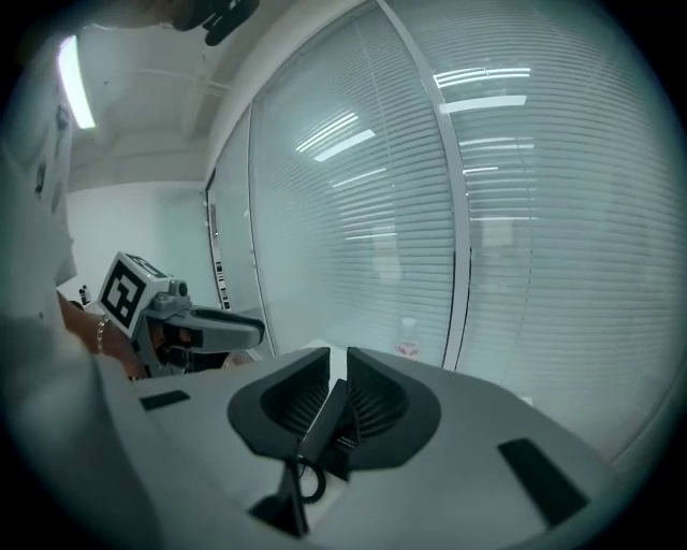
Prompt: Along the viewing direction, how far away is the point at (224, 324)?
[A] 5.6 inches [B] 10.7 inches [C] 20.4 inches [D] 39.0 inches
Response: A

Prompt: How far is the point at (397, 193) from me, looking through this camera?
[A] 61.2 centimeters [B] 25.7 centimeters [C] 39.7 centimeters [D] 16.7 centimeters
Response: C

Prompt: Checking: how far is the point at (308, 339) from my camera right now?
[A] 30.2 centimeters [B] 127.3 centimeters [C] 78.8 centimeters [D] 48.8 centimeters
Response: C

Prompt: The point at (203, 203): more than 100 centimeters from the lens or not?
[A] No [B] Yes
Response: B

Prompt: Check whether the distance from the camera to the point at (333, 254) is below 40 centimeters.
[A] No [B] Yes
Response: A

